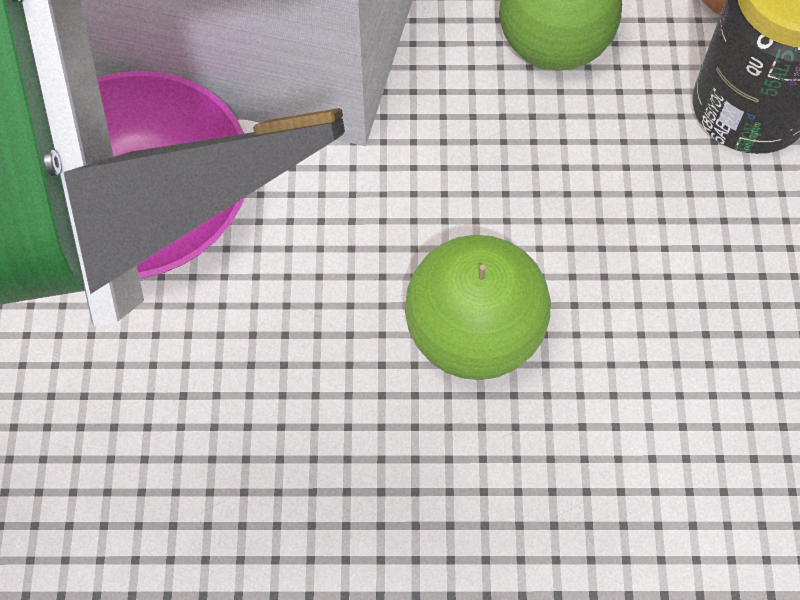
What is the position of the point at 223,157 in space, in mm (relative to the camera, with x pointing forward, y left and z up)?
(242, 34, 28)

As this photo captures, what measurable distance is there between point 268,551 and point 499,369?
13.3 centimetres

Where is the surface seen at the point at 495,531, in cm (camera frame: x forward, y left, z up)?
(56.7, -4.4, -10.6)

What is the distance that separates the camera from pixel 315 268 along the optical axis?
625 mm

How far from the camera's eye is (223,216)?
61.7 centimetres

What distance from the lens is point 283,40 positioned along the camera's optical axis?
58.8 cm

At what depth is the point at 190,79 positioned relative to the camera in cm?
64.1

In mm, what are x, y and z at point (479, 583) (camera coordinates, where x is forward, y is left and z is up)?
(557, -36, -127)

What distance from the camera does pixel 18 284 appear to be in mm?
251

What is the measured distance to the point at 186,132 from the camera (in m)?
0.647

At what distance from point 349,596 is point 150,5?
29.1 centimetres

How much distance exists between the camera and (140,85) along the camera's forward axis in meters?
0.642

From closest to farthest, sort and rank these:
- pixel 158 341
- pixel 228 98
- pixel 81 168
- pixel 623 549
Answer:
pixel 81 168
pixel 623 549
pixel 158 341
pixel 228 98

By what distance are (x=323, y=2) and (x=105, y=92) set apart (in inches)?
5.86

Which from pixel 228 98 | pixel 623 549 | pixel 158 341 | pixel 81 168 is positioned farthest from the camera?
pixel 228 98

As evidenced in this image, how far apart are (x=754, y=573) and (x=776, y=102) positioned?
225mm

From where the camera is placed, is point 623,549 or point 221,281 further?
point 221,281

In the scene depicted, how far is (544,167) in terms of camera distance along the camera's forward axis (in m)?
0.649

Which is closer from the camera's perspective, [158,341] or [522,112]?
[158,341]

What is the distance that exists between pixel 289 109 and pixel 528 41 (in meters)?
0.128

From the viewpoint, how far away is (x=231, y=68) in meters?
0.621

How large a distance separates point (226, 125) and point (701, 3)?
0.275 metres

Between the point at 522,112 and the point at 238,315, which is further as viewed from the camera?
the point at 522,112
